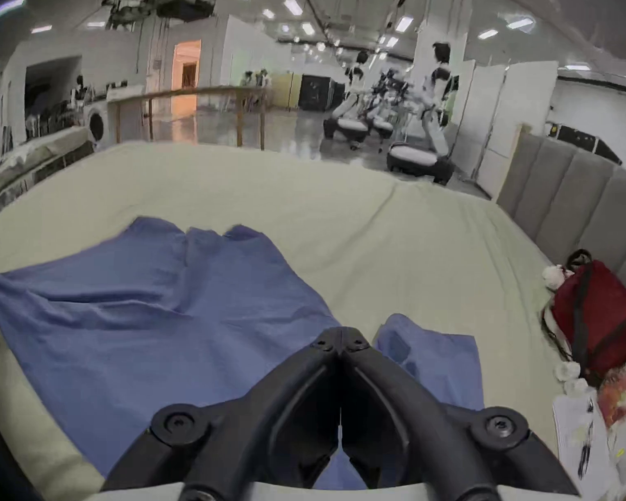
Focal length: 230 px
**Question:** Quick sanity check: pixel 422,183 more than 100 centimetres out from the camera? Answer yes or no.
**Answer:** no

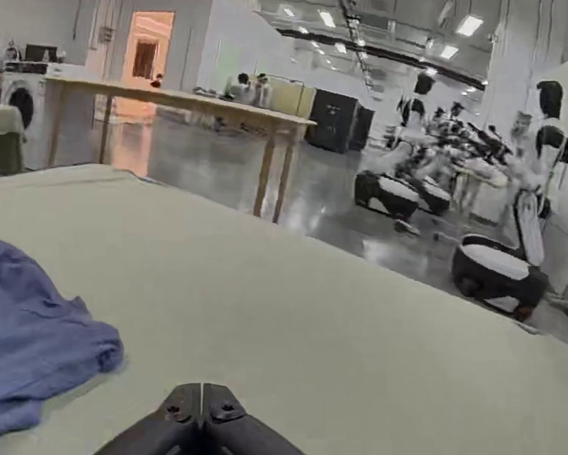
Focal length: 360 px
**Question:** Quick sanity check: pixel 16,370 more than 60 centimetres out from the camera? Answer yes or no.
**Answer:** no

